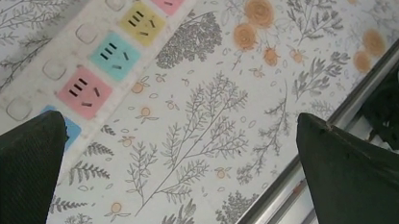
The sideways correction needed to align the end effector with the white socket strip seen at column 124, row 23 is 5.0cm left.
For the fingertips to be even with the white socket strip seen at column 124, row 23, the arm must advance 17.0cm.
